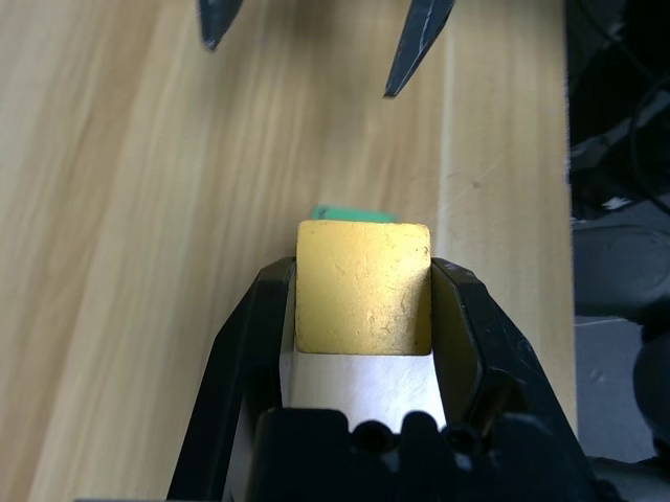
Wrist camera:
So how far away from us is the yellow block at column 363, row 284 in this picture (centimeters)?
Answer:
11.7 cm
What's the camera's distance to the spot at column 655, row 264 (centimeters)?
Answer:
39.3 cm
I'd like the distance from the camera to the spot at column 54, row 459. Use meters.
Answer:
0.236 m
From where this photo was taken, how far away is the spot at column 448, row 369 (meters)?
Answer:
0.101 m
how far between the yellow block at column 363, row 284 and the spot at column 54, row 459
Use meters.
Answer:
0.235 m
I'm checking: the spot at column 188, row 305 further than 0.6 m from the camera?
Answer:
no
